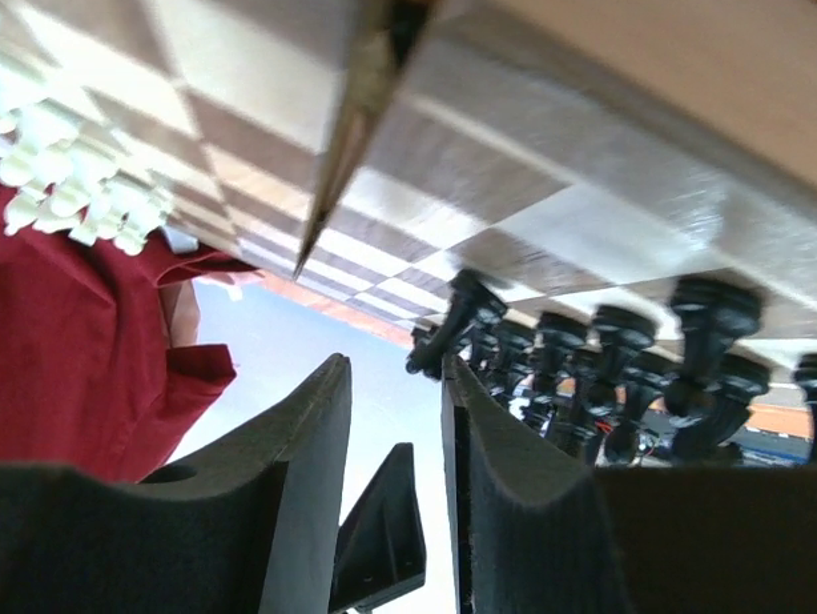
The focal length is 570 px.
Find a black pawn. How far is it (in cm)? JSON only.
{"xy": [716, 308], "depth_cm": 9.5}
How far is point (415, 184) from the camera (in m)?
0.11
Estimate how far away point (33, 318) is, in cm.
44.5
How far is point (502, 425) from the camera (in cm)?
9.3
